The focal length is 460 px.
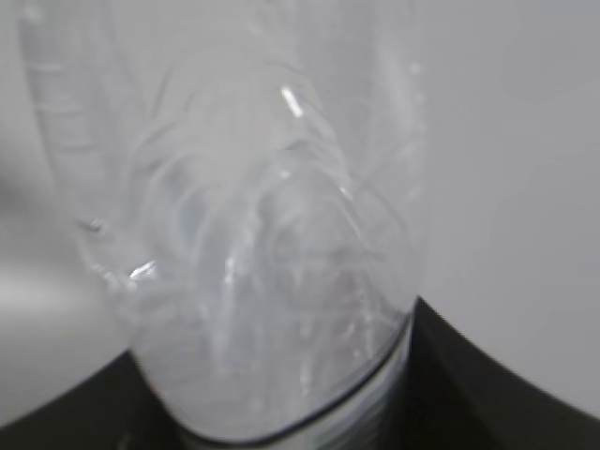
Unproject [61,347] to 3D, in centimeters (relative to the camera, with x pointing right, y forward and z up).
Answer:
(-9.9, 19.1, -5.7)

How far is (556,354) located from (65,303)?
287 mm

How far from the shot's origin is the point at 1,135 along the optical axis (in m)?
0.18

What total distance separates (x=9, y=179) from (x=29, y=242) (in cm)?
2.6

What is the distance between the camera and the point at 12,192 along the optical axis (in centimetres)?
18.5

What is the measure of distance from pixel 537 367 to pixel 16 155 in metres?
0.31

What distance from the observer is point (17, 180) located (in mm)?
188

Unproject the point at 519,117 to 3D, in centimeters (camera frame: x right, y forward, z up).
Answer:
(14.8, 31.5, 6.1)

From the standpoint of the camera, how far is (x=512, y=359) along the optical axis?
30.0 centimetres

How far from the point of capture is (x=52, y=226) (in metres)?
0.20

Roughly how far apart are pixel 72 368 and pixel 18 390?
0.02 m

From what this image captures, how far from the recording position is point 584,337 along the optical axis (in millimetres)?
297

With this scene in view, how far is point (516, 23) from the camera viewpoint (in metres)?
0.32

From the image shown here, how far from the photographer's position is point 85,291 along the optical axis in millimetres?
208
